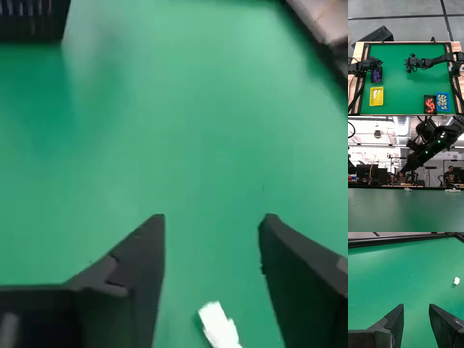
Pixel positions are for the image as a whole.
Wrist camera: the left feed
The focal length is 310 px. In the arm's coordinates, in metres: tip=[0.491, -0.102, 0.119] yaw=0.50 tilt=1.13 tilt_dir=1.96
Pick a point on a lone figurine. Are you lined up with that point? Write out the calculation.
Lone figurine: at (214, 324)
Where the gripper would land if lowered vertically: (163, 325)
Offset right in the picture ≈ 0.031 m
Offset up in the picture ≈ 0.002 m
Picture right, in the arm's axes = (cos(yaw), sin(yaw)) = (cos(0.50), sin(0.50)) = (0.878, 0.479)
Picture up, in the arm's axes = (-sin(yaw), cos(yaw)) = (-0.479, 0.878)
Move = offset right × picture right + offset up × picture up = 0.031 × (0.878, 0.479) + 0.002 × (-0.479, 0.878) = (0.026, 0.017) m
Goal = tip + move = (0.491, -0.102) + (0.026, 0.017) = (0.517, -0.085) m
Distance to move = √(0.026² + 0.017²) = 0.031 m
Lined up (within 0.02 m)? 0.031 ≥ 0.02, so no
